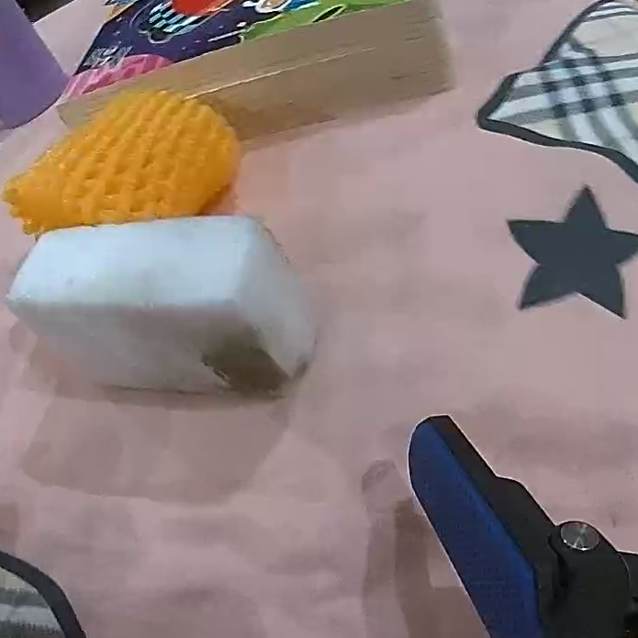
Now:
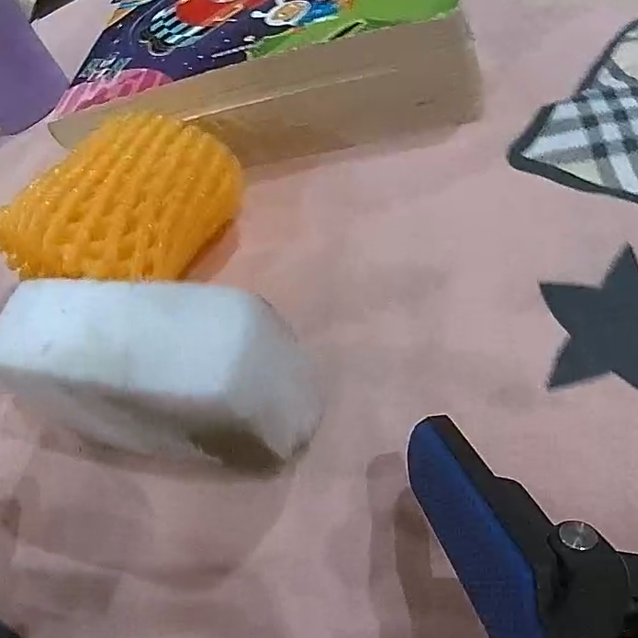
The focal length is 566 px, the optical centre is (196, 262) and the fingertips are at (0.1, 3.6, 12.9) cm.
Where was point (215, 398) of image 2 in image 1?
[228, 306]
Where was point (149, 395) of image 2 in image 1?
[168, 310]
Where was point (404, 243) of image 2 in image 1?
[384, 194]
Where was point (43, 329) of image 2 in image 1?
[66, 267]
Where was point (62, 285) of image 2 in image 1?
[82, 231]
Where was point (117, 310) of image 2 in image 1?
[135, 243]
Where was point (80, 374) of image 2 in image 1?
[103, 300]
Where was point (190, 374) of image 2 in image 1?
[205, 288]
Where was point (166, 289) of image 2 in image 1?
[179, 222]
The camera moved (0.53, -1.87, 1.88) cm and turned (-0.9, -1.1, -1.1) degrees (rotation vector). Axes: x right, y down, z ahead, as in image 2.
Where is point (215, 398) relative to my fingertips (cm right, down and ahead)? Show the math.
Match in image 1: (228, 306)
Lens distortion: small
Corrected for the turn = (228, 306) rotated by (0.9, 1.1, 1.1) degrees = (238, 298)
Shift in y = 298 - 398 = -100 px
Pixels from centre = 298 - 262 = 36 px
Depth = (focal length * move down - pixels from centre * move ahead) / shift = (566 * (-1.87) - 36 * 1.88) / (-100) = (-1058.42 - 67.68) / (-100) = -1126.1 / (-100) = 11.3 cm
Right of the camera = (x - centre x) * depth / focal length = (215 - 196) * 11.3 / 566 = 0.4 cm
Down from the camera = (y - centre y) * depth / focal length = (398 - 262) * 11.3 / 566 = 2.7 cm
Offset = (right, down, depth) - fingertips = (0.4, 2.7, 11.3) - (0.1, 3.6, 12.9) = (0.3, -0.9, -1.6) cm
Between the fingers? maybe
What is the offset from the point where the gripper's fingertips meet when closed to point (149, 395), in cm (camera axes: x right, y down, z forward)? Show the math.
Match in image 1: (168, 310)
Lens distortion: small
Corrected for the turn = (168, 310) rotated by (0.9, 1.1, 1.1) degrees = (178, 301)
Shift in y = 301 - 395 = -94 px
Pixels from centre = 301 - 262 = 39 px
Depth = (focal length * move down - pixels from centre * move ahead) / shift = (566 * (-1.87) - 39 * 1.88) / (-94) = (-1058.42 - 73.32) / (-94) = -1131.74 / (-94) = 12.0 cm
Right of the camera = (x - centre x) * depth / focal length = (149 - 196) * 12.0 / 566 = -1.0 cm
Down from the camera = (y - centre y) * depth / focal length = (395 - 262) * 12.0 / 566 = 2.8 cm
Offset = (right, down, depth) - fingertips = (-1.0, 2.8, 12.0) - (0.1, 3.6, 12.9) = (-1.1, -0.8, -0.9) cm
Between the fingers? yes
